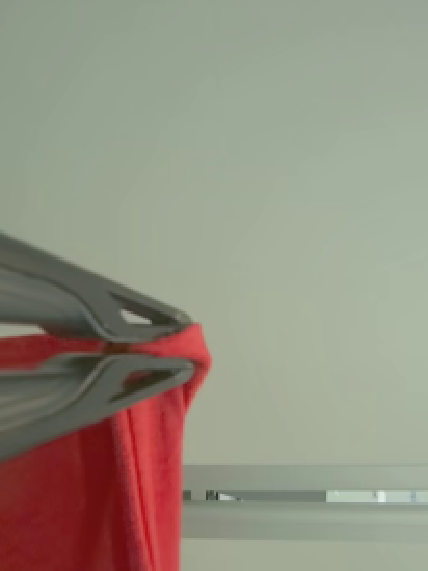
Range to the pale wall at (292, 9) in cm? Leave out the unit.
46.6

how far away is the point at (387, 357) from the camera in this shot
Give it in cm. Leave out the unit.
47.0

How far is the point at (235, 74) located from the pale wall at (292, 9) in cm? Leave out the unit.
8.1

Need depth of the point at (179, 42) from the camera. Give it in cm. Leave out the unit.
47.2

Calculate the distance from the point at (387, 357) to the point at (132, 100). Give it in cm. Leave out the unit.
36.8

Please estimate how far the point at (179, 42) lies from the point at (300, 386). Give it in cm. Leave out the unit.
36.7

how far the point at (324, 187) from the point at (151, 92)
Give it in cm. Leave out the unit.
19.7

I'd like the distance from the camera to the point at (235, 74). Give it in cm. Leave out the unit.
47.0

